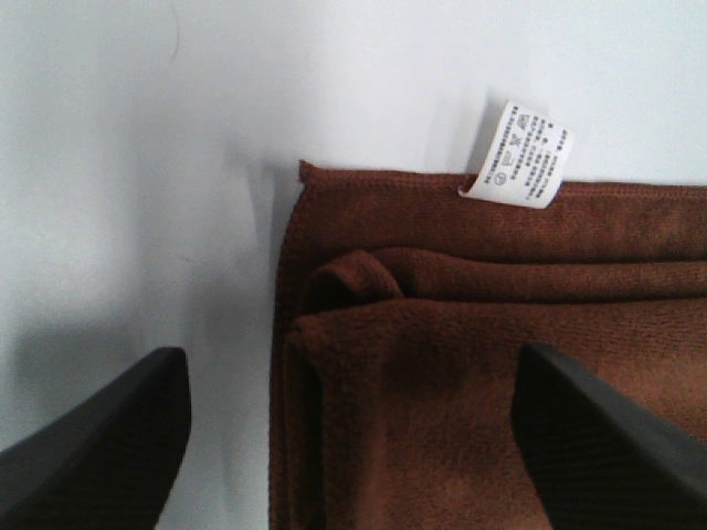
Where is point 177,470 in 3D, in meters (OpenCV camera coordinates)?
(-0.036, 0.047, 0.113)

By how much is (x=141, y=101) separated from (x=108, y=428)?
81mm

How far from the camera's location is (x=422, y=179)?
159mm

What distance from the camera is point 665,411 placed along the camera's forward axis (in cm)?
17.0

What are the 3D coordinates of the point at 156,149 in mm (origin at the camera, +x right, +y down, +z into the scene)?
(-48, -23, 135)

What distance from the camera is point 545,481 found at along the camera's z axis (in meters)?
0.11

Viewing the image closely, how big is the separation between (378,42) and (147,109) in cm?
6.5

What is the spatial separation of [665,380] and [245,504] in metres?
0.13

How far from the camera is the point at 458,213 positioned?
0.533 ft

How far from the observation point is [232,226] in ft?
0.47

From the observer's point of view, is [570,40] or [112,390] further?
[570,40]

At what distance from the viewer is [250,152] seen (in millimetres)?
143

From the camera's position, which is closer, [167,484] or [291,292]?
[167,484]

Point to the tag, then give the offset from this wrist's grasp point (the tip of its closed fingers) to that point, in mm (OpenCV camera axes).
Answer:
[520,154], offset (49, -57, 36)

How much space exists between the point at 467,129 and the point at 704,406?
11.7 cm

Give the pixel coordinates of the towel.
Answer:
(497,364)

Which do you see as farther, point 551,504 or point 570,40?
point 570,40

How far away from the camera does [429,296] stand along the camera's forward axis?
151 mm

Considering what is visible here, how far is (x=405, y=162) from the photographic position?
6.24 inches
